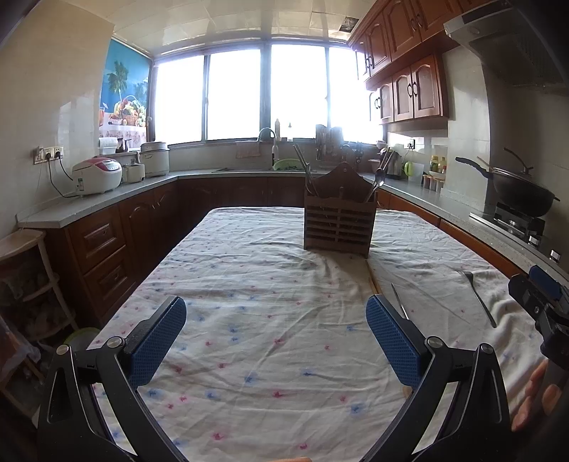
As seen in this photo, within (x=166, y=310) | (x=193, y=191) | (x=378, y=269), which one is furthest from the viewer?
(x=193, y=191)

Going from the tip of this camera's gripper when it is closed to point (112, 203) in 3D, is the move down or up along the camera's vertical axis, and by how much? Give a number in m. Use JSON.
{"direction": "up", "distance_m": 0.185}

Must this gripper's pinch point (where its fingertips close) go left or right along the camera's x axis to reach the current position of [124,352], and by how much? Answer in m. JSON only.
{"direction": "left", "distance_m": 0.053}

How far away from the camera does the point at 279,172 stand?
154.1cm

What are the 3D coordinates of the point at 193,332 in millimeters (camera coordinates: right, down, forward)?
(-99, 122, 238)

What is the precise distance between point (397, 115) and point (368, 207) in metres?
1.455

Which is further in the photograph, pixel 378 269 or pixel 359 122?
pixel 359 122

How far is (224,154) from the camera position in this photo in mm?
2043

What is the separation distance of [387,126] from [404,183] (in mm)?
1129

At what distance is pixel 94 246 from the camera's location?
748 millimetres

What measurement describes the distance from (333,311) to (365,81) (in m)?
2.116

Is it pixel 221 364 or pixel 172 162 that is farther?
pixel 172 162

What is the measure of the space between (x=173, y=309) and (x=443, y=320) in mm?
340

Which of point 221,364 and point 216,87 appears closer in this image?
point 221,364

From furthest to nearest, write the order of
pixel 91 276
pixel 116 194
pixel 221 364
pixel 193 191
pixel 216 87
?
1. pixel 216 87
2. pixel 193 191
3. pixel 116 194
4. pixel 91 276
5. pixel 221 364

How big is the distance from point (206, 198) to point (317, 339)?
1559 mm

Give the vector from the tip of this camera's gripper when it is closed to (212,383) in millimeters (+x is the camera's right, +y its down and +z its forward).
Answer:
(-60, 113, 42)

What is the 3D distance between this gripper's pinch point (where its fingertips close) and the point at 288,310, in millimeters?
172

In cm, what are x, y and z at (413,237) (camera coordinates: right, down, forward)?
(39.2, 1.1, 53.0)

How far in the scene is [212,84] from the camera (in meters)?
1.955

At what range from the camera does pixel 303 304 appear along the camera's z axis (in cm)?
29.6

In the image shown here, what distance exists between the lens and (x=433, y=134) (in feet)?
4.003

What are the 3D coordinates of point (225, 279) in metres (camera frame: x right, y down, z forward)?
(-0.079, 0.076, 0.354)

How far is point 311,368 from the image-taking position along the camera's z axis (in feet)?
0.637

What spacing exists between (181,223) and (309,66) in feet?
6.775

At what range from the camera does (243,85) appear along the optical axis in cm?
196.4

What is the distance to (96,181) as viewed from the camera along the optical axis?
0.923 meters
